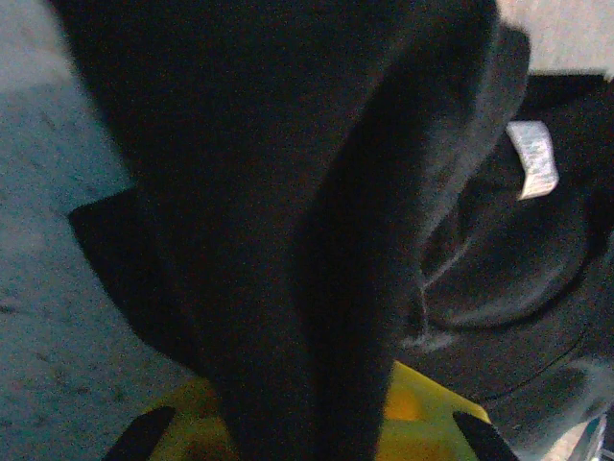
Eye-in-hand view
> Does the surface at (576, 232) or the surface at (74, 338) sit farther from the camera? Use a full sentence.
In terms of distance to the camera, between the surface at (576, 232) and the surface at (74, 338) the larger belongs to the surface at (576, 232).
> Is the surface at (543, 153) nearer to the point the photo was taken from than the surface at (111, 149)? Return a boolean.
false
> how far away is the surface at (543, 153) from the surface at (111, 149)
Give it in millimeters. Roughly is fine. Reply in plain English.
Straight-line distance, the surface at (111, 149) to the surface at (543, 153): 142 millimeters.
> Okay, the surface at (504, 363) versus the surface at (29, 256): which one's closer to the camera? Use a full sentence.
Looking at the surface at (504, 363) and the surface at (29, 256), what sits nearer the lens is the surface at (29, 256).
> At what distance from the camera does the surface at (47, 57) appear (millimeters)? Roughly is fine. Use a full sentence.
The distance between the camera and the surface at (47, 57) comes out to 66 millimeters.
